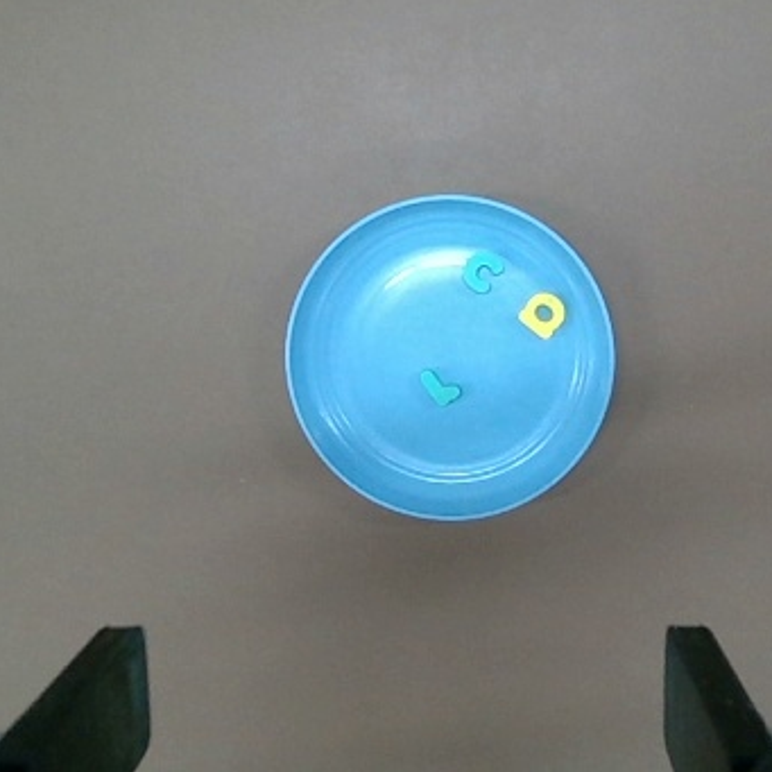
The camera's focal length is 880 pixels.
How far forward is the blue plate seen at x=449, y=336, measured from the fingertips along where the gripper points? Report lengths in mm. 383 millimetres.
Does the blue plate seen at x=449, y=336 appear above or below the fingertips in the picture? Above.
